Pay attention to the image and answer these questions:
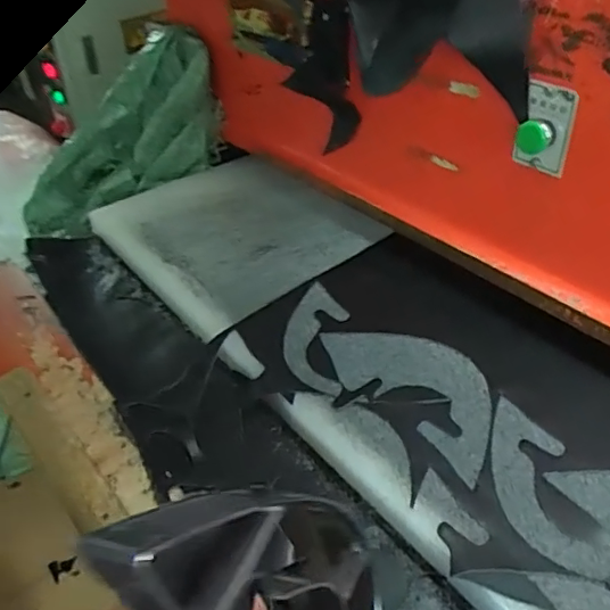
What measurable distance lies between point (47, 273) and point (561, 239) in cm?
63.2

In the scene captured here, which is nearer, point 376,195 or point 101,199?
point 376,195

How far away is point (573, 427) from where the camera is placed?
67.8 centimetres

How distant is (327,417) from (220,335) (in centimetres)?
18.0

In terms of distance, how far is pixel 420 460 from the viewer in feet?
2.057

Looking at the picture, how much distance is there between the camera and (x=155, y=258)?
2.837 ft

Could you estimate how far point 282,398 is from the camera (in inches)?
26.75

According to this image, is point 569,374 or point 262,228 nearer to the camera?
point 569,374

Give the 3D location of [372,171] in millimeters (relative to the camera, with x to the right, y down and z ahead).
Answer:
(91, -179, 860)

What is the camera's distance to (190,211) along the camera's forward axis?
934 millimetres

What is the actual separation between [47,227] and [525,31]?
73.8 cm

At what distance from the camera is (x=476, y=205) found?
0.763 metres

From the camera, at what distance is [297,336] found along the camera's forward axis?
766mm

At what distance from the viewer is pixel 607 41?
1.820 ft

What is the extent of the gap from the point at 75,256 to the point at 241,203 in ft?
0.813

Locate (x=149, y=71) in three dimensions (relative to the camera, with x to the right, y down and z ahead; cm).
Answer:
(-23.0, -34.6, 95.0)

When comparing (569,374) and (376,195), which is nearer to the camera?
(569,374)

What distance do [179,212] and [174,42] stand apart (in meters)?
0.245

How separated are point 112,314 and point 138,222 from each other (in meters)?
0.164

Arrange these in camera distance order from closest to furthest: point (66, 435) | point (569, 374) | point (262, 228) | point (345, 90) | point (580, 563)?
point (580, 563) < point (66, 435) < point (569, 374) < point (345, 90) < point (262, 228)

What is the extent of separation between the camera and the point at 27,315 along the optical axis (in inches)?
31.67

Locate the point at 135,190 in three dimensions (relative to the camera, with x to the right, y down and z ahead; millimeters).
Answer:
(-255, -173, 969)

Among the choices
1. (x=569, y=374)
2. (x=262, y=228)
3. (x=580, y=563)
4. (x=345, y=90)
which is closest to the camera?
(x=580, y=563)
